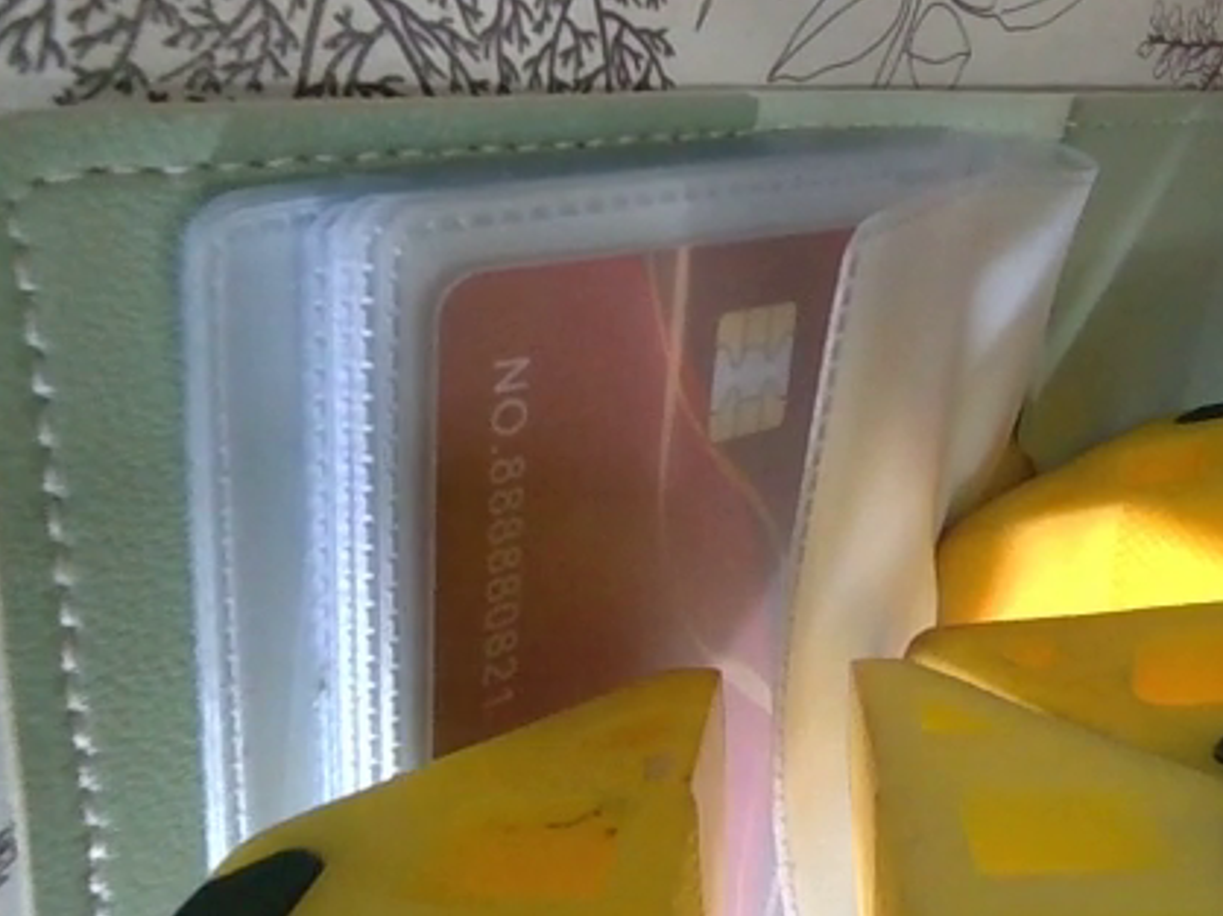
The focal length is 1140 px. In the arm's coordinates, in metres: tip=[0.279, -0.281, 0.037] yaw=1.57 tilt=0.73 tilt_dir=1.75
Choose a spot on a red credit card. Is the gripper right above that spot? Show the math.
Red credit card: pixel (583, 478)
Where the gripper would land: (728, 675)
Offset right in the picture ≈ -0.013 m
Offset up in the picture ≈ 0.024 m
Picture right, in the arm's axes = (cos(yaw), sin(yaw)) = (cos(1.57), sin(1.57)) = (0.001, 1.000)
Picture up, in the arm's axes = (-sin(yaw), cos(yaw)) = (-1.000, 0.001)
Move = offset right · picture right + offset up · picture up = -0.013 · (0.001, 1.000) + 0.024 · (-1.000, 0.001) = (-0.024, -0.013) m
Target = tip + move = (0.279, -0.281) + (-0.024, -0.013) = (0.255, -0.294) m
Length of the move = √((-0.024)² + (-0.013)²) = 0.027 m
Lined up (within 0.02 m)? 0.027 ≥ 0.02, so no
